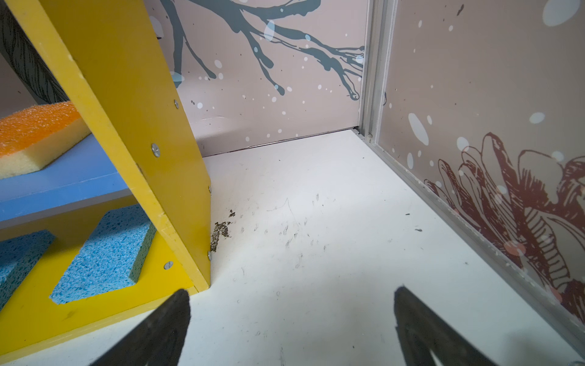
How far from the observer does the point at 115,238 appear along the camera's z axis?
25.1 centimetres

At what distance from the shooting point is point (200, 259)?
21.2 cm

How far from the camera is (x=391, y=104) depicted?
1.396 ft

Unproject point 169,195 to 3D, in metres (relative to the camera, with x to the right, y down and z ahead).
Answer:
(-0.102, 0.012, 0.172)

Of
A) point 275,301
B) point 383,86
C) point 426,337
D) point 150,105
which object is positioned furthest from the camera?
point 383,86

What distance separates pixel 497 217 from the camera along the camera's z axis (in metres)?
0.257

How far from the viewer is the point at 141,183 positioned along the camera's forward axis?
0.139 meters

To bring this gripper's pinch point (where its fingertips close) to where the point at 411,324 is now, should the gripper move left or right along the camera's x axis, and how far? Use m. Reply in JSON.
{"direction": "right", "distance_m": 0.048}

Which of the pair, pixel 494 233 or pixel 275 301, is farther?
pixel 494 233

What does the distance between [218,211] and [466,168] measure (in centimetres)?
35.7

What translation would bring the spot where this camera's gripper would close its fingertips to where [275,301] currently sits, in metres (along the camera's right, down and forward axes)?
(-0.015, 0.062, 0.108)

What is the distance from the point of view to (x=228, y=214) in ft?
0.983

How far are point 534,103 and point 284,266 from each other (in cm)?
29.2

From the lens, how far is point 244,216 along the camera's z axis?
0.295 m

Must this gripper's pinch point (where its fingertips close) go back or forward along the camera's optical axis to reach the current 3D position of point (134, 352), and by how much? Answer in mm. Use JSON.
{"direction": "back", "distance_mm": 32}

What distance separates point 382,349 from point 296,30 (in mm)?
467

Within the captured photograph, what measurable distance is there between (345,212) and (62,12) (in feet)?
0.937

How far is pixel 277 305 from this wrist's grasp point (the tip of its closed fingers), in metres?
0.124

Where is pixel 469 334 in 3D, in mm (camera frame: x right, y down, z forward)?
(145, 118, 168)

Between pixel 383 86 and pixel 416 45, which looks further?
pixel 383 86

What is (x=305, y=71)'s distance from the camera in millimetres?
439

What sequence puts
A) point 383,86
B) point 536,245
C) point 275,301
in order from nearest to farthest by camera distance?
point 275,301, point 536,245, point 383,86

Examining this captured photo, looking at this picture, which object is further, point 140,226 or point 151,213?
point 140,226

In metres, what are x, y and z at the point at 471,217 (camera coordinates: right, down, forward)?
(0.259, 0.051, 0.296)

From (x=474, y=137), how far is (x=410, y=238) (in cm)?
15.1

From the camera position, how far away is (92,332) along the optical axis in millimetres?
197

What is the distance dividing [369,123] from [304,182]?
0.259m
